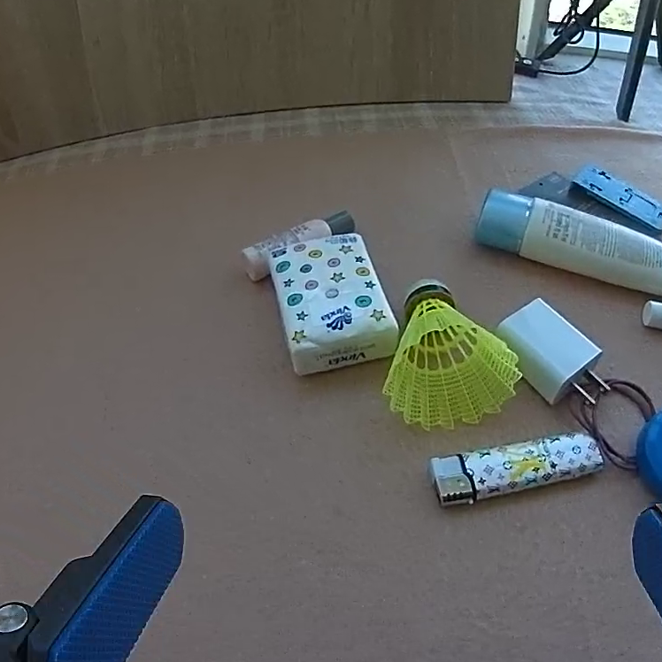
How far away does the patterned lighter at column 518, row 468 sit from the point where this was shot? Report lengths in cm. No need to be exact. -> 24 centimetres
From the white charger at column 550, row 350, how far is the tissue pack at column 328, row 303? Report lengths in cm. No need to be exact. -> 11 centimetres
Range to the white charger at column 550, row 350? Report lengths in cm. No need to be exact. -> 27 centimetres
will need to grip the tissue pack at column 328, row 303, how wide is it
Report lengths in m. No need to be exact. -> 0.05 metres
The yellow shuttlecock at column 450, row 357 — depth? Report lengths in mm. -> 240 millimetres
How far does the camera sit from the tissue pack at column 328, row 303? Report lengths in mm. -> 270 millimetres
